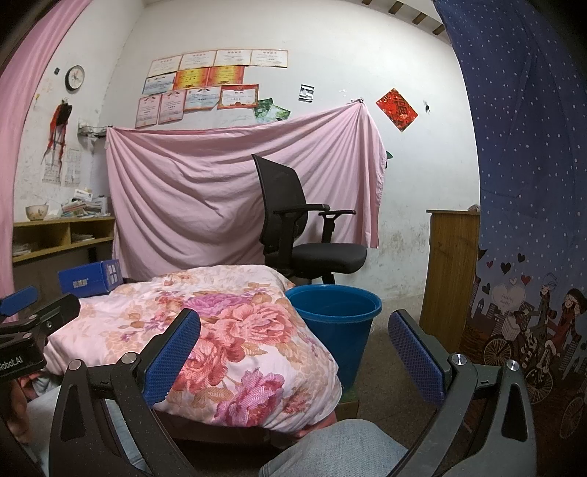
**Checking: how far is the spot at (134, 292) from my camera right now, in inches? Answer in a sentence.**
The distance from the camera to the spot at (134, 292) is 17.7 inches.

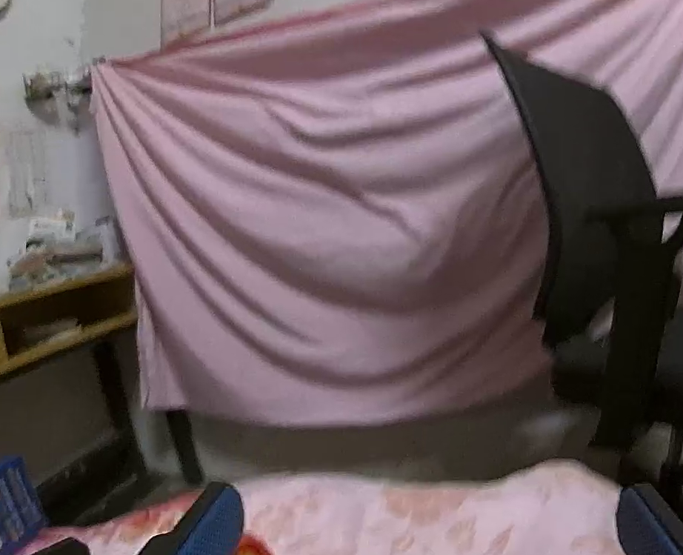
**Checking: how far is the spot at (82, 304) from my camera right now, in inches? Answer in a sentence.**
The distance from the camera to the spot at (82, 304) is 45.7 inches.

